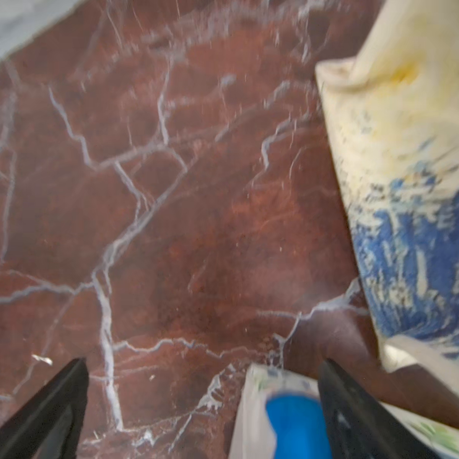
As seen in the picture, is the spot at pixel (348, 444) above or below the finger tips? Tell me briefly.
The spot at pixel (348, 444) appears below the finger tips in the picture.
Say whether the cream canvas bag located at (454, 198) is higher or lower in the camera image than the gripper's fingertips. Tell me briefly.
In the camera image, the cream canvas bag located at (454, 198) appears higher than the gripper's fingertips.
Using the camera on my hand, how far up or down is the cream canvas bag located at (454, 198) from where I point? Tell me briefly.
Estimate: 2.1 in up.
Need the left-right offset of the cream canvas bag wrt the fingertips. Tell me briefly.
3.8 in right.
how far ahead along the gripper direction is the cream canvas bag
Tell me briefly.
1.2 in ahead.
